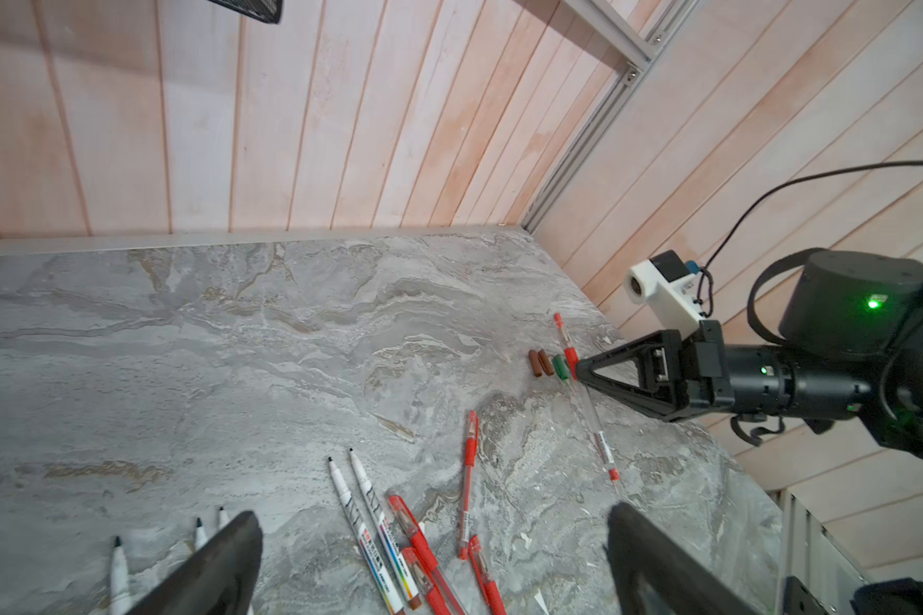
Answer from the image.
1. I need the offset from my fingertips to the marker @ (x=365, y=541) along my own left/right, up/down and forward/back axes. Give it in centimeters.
left 5.6 centimetres / down 19.1 centimetres / forward 11.7 centimetres
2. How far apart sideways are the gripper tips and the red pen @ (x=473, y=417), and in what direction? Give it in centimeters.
right 4.5 centimetres
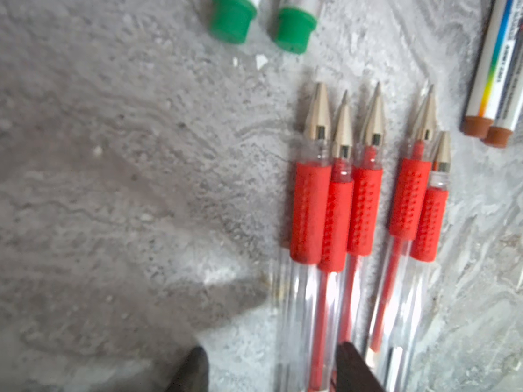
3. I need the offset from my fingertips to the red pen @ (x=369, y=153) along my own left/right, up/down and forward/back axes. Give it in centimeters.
right 3.2 centimetres / up 4.8 centimetres / forward 3.4 centimetres
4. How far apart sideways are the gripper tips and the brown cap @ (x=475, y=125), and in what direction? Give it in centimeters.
right 8.5 centimetres
